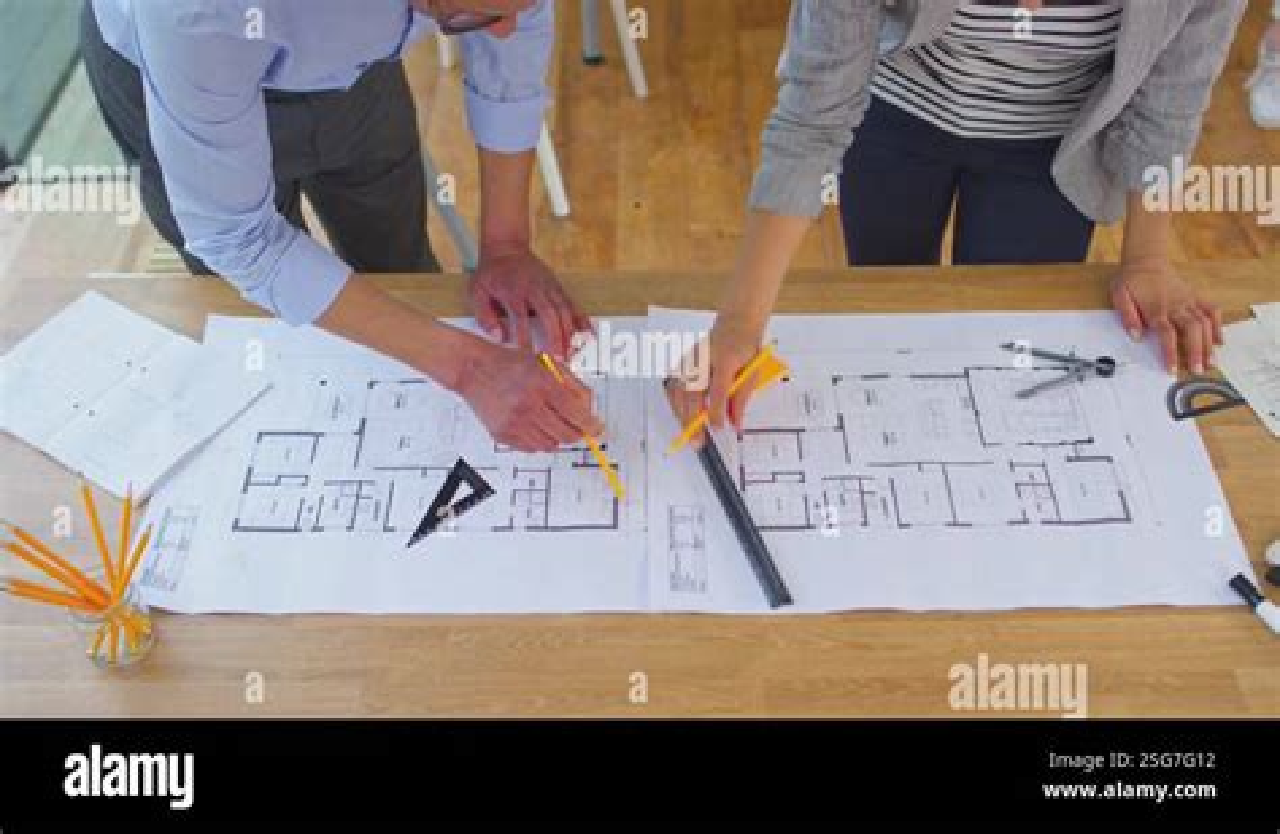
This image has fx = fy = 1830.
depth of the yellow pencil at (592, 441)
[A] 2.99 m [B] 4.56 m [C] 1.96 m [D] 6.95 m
[C] 1.96 m

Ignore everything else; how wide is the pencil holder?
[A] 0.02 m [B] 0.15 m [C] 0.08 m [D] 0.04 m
[C] 0.08 m

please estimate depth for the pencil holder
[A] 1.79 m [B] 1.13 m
[A] 1.79 m

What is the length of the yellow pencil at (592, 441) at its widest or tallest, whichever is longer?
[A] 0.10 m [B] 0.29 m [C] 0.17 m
[C] 0.17 m

